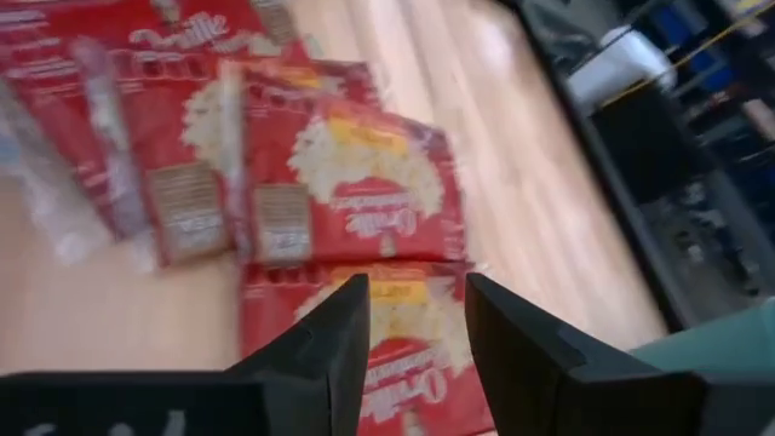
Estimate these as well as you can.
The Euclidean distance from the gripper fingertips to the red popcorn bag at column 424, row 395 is 5 inches.
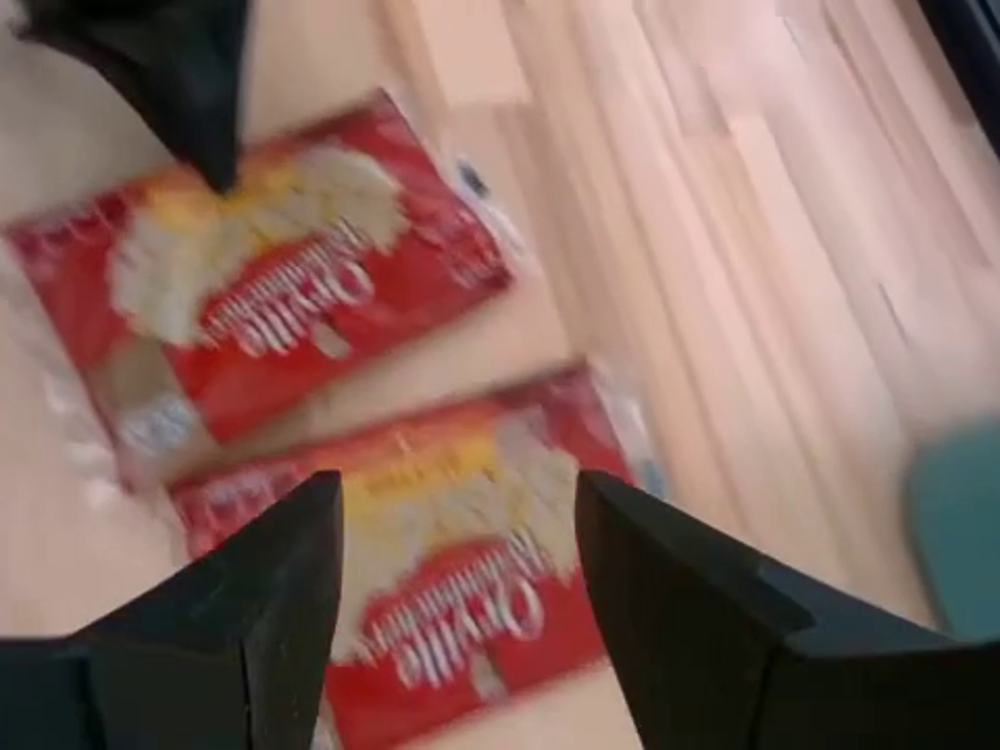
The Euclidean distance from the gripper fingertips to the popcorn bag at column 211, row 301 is 6 inches.
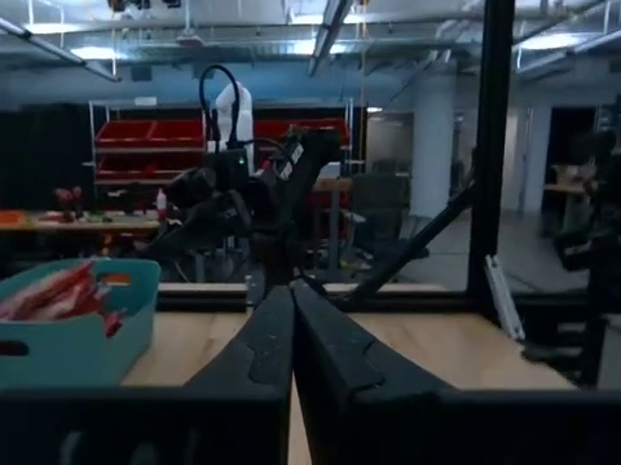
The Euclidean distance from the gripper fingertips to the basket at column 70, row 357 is 16 inches.
